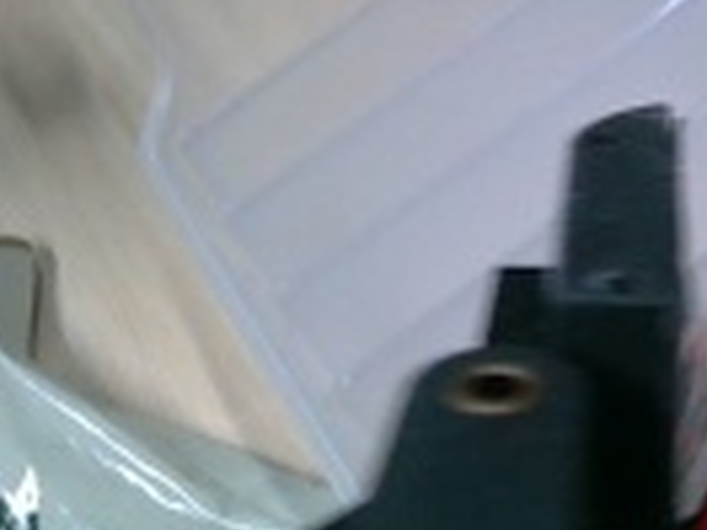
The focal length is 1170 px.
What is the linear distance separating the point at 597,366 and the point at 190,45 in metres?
0.218

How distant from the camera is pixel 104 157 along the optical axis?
0.364m

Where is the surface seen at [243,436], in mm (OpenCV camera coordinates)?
(-23, 38, 284)

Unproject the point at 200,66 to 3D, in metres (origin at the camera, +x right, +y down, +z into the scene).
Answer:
(-0.034, -0.046, 0.281)

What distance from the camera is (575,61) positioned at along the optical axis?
0.848 feet

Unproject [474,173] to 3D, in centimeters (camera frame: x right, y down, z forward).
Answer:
(2.7, -2.0, 26.3)

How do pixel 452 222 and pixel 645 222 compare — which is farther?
pixel 452 222

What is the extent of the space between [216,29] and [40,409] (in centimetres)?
9.4

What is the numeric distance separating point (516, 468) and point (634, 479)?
0.59 inches

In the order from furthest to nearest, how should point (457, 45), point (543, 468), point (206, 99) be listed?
point (206, 99)
point (457, 45)
point (543, 468)

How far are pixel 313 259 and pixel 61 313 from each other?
9.7 cm

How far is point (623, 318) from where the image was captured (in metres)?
0.074

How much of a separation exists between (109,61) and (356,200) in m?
0.158

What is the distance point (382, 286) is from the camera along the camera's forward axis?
26.7 cm

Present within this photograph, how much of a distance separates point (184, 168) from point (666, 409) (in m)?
0.201

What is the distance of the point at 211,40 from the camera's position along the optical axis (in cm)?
27.9

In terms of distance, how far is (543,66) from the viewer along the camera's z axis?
0.258 meters

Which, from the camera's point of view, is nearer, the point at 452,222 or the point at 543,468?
the point at 543,468

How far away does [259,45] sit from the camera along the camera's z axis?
28.4cm

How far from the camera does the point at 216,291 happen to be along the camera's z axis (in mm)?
314

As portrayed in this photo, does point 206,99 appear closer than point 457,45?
No

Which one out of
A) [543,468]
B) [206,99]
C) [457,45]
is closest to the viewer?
[543,468]

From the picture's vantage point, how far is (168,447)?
27.7 centimetres
